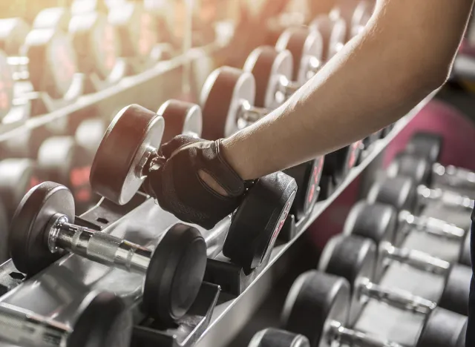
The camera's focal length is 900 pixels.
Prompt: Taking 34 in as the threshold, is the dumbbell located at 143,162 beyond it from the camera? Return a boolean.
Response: True

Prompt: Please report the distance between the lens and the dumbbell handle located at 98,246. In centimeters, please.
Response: 113.0 cm or so.

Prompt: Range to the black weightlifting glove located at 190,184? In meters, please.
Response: About 1.153 m.

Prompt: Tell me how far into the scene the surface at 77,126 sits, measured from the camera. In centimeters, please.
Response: Somewhere near 176.2 cm.

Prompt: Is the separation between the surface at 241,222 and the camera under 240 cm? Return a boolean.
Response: True

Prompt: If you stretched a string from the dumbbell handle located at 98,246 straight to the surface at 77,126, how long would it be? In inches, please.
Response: About 26.5 in.

